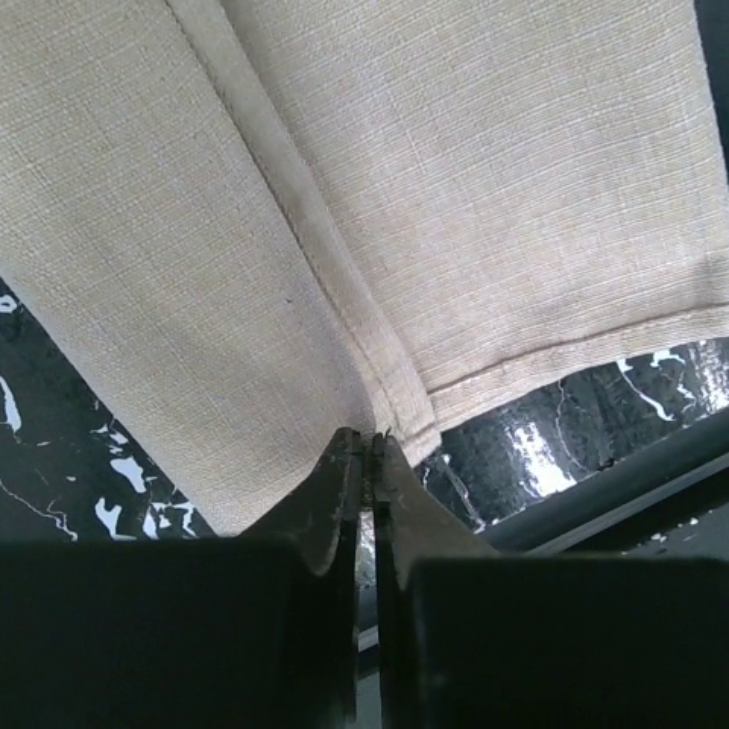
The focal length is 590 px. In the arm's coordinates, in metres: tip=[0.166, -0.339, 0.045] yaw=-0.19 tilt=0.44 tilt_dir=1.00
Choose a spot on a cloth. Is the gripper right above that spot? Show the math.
Cloth: at (289, 220)
Spot straight below the gripper: (359, 402)
Offset right in the picture ≈ -0.018 m
Offset up in the picture ≈ 0.051 m
Picture right, in the arm's axes = (cos(yaw), sin(yaw)) = (cos(-0.19), sin(-0.19)) = (0.982, -0.189)
Picture up, in the arm's axes = (-sin(yaw), cos(yaw)) = (0.189, 0.982)
Move = offset right · picture right + offset up · picture up = -0.018 · (0.982, -0.189) + 0.051 · (0.189, 0.982) = (-0.008, 0.053) m
Goal = tip + move = (0.166, -0.339) + (-0.008, 0.053) = (0.158, -0.286) m
Distance to move = √((-0.008)² + 0.053²) = 0.054 m
Lined up (within 0.02 m)? 0.054 ≥ 0.02, so no
